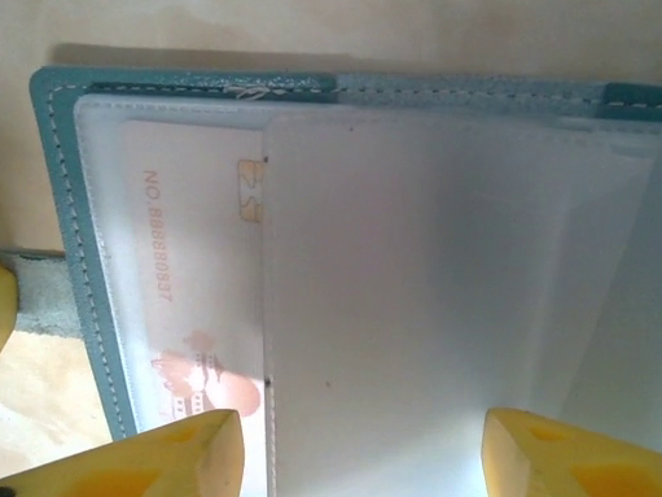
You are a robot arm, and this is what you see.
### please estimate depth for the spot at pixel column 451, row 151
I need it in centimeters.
Around 8.2 cm.

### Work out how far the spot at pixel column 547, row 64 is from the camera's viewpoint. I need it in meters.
Around 0.077 m.

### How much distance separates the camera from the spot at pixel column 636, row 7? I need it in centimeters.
Around 7.1 cm.

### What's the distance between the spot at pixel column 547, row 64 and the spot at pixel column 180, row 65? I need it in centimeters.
Around 6.3 cm.

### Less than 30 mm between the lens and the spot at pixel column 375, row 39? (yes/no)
No.

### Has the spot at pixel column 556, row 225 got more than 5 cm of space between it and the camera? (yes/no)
Yes.

